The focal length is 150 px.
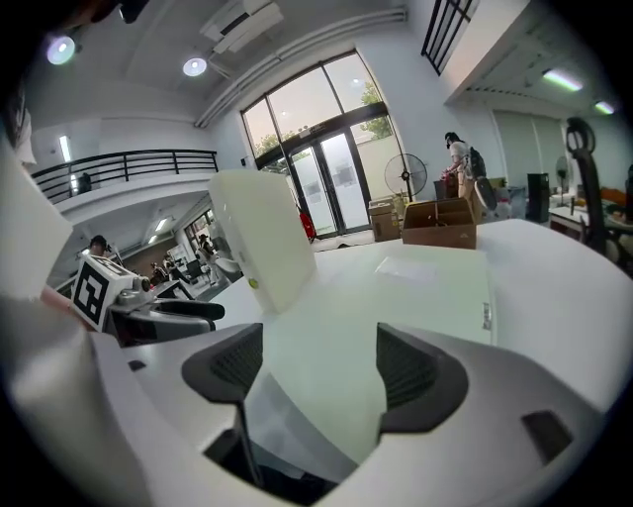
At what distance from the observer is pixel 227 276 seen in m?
1.234

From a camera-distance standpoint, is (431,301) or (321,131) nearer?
(431,301)

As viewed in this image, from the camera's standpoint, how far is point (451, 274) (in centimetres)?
23.5

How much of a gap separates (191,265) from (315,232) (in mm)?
4390

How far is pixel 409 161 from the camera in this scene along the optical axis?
91.29 inches

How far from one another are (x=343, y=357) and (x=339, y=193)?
3.507 metres

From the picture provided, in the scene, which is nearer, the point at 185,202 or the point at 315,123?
the point at 315,123

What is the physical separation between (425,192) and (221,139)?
18.078ft

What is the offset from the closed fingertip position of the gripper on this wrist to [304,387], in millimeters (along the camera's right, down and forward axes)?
(-8, 120, 40)

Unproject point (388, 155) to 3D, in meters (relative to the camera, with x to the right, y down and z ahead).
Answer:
(1.527, -1.991, 2.672)

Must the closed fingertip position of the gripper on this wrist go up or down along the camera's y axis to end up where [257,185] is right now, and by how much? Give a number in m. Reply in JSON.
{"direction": "up", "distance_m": 0.199}

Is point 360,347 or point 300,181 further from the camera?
point 300,181

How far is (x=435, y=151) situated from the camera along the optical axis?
6.711ft

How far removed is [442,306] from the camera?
7.25 inches

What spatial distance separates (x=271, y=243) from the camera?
330mm

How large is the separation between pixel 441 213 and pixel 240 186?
1.732ft

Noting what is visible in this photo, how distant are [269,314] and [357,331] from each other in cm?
20.9

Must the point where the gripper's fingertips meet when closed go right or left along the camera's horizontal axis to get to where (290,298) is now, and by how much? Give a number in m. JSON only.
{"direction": "left", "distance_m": 0.056}

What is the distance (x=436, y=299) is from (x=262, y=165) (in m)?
4.443

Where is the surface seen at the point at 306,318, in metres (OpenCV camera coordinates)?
(-0.020, 0.135, 0.277)

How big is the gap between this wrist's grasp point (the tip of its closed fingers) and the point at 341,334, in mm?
143

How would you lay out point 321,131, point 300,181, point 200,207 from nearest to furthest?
1. point 321,131
2. point 300,181
3. point 200,207

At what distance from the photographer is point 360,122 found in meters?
2.533

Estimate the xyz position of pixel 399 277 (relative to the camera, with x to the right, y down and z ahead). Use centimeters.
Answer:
(18.2, 6.1, 30.0)

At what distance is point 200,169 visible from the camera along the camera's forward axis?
3.225 metres

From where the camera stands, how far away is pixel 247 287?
1.726ft

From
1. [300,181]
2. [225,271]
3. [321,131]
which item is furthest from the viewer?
[300,181]
